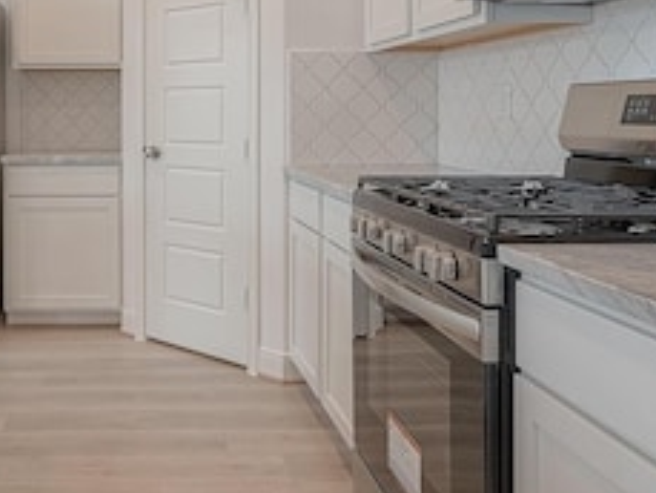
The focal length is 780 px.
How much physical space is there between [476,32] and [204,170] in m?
1.50

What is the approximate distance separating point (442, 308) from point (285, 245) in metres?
1.88

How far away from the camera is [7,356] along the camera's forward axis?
140 inches

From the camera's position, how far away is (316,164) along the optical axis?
326cm

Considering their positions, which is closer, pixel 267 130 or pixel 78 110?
pixel 267 130

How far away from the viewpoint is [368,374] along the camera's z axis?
208 centimetres

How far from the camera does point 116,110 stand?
4.48 m

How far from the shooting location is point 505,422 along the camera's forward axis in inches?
56.6

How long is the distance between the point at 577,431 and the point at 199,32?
2728 mm

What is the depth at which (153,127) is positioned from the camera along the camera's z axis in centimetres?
373

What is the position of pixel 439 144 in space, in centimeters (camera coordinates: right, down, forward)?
(42, -43, 335)

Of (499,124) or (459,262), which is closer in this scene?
(459,262)

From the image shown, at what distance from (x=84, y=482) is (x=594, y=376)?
172 cm

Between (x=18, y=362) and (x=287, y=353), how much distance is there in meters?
1.23

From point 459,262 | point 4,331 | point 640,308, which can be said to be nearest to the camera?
point 640,308

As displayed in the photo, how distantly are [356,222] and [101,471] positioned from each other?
46.5 inches

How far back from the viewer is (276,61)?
10.9ft

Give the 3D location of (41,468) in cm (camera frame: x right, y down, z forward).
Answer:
(-92, 70, 247)

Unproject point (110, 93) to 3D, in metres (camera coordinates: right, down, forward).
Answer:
(-1.30, -0.91, 4.45)

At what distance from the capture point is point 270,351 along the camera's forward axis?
347 centimetres

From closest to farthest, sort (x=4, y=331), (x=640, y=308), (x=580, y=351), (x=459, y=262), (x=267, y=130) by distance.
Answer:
1. (x=640, y=308)
2. (x=580, y=351)
3. (x=459, y=262)
4. (x=267, y=130)
5. (x=4, y=331)

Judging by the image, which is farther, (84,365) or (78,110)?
(78,110)

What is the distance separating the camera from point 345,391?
2543 mm
